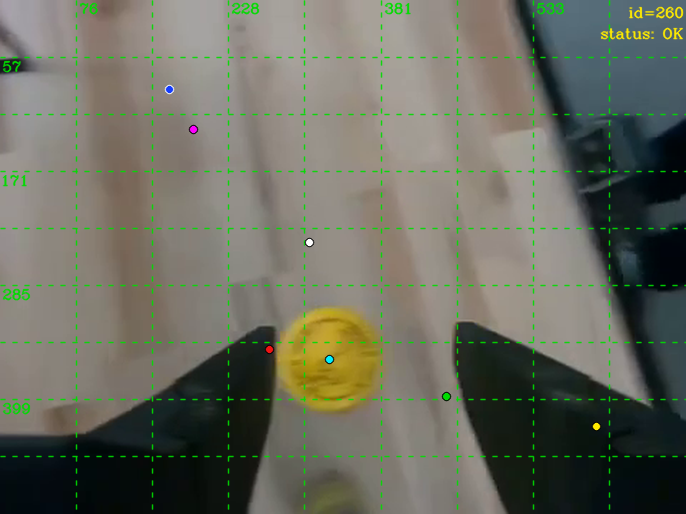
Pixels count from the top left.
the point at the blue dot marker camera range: 33.8 cm
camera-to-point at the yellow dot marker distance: 6.2 cm
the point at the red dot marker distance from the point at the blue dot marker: 30.7 cm
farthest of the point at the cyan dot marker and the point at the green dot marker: the point at the green dot marker
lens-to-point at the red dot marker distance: 9.2 cm
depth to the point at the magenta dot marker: 33.5 cm
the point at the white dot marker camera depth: 33.1 cm
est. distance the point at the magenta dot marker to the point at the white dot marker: 12.0 cm
